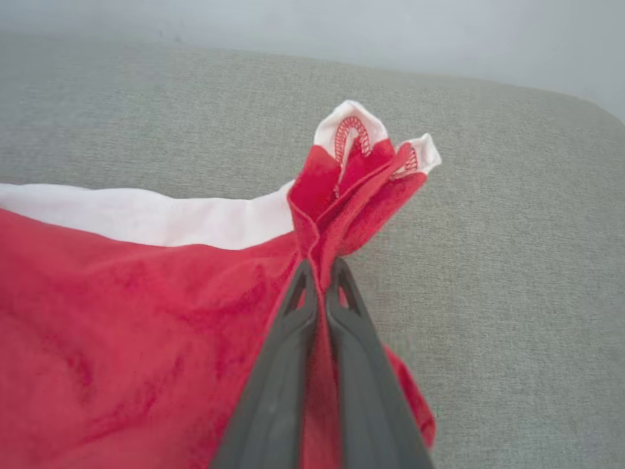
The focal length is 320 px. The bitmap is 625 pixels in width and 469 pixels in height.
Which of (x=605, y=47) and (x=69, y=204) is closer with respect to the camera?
(x=69, y=204)

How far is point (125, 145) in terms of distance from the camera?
0.230 meters

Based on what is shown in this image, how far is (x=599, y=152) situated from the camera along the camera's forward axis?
273 mm

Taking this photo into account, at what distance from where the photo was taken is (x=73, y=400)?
0.135 meters

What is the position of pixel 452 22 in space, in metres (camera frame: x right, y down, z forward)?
(0.162, -0.246, 0.372)

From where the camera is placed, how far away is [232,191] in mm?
216

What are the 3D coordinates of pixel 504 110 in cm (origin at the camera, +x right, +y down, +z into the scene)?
(17.5, -11.4, 28.5)

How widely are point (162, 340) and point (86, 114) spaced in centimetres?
19.1

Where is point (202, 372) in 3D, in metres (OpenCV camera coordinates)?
(-0.050, 0.063, 0.143)

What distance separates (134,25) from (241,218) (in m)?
0.390

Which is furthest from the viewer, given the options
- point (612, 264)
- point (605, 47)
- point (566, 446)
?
point (605, 47)

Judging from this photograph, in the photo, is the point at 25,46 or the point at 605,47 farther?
the point at 605,47

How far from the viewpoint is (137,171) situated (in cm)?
22.0

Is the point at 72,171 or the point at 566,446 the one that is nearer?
the point at 566,446

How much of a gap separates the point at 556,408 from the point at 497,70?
0.408m

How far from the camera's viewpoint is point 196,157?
22.8cm

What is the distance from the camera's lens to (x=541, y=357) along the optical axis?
178 mm

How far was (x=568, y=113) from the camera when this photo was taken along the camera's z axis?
0.978 feet

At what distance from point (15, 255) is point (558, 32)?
21.14 inches

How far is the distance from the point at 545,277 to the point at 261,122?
231 millimetres

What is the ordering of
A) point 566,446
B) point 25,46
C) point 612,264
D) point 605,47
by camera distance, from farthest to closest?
point 605,47, point 25,46, point 612,264, point 566,446

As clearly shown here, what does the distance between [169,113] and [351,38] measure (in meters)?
0.268

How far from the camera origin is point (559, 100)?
12.08 inches
